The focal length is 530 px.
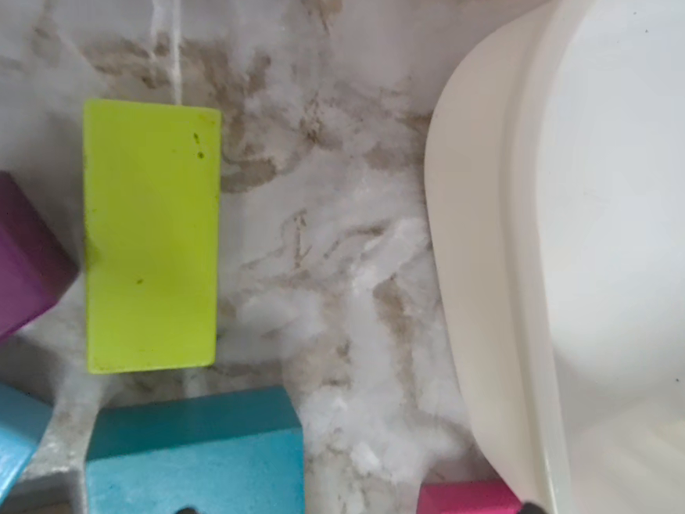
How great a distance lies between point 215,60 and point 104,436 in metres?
0.09

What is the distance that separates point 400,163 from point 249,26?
0.180 ft

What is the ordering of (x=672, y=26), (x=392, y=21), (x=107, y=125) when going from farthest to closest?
(x=672, y=26), (x=392, y=21), (x=107, y=125)

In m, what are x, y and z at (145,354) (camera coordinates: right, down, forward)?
(-0.047, 0.022, 0.129)

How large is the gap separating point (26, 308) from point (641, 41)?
0.619ft

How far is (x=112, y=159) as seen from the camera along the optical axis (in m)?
0.12

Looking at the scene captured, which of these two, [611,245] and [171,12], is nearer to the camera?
[171,12]

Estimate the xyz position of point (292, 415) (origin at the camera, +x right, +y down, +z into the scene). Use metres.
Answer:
(-0.013, 0.038, 0.139)

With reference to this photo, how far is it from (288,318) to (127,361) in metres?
0.04

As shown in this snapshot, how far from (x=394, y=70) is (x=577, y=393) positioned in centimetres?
12.2

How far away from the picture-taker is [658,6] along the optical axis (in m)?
0.17

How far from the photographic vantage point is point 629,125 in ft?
0.56

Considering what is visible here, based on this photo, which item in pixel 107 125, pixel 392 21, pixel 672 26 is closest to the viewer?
pixel 107 125

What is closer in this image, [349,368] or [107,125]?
[107,125]

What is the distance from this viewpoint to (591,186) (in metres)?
0.17

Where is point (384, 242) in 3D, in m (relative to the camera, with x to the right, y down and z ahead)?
(0.013, -0.004, 0.157)

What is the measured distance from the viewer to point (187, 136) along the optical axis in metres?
0.12

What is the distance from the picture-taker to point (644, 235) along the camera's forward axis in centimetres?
18.1

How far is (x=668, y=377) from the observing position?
19.6 centimetres

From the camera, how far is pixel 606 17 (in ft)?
0.53

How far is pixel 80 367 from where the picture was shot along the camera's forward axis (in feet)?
0.46

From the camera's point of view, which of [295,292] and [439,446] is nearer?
[295,292]

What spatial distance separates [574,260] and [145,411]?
0.454 ft
